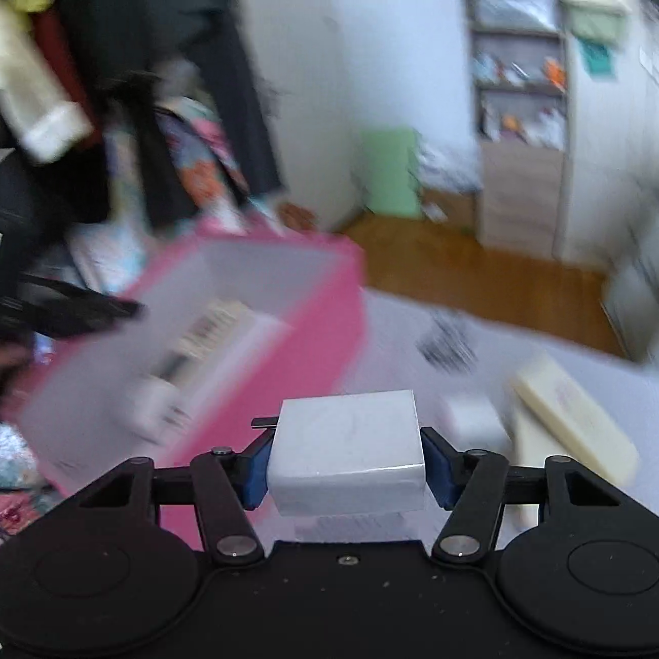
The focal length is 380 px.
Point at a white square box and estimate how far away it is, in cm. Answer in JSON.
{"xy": [348, 426], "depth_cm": 12.0}
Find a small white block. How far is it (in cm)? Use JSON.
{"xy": [474, 421], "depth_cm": 27.7}
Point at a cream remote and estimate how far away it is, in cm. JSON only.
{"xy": [576, 421], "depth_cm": 24.4}
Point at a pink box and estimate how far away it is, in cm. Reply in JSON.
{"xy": [337, 315], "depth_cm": 31.5}
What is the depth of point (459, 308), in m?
1.609
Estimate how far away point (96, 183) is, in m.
0.629
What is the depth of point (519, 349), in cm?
35.2
